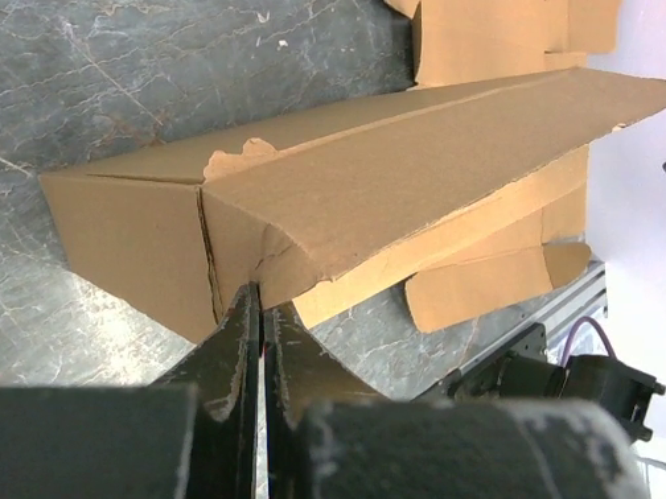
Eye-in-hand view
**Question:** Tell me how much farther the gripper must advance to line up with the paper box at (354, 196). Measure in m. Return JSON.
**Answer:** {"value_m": 0.021}

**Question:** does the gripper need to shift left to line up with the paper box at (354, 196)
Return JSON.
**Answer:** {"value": false}

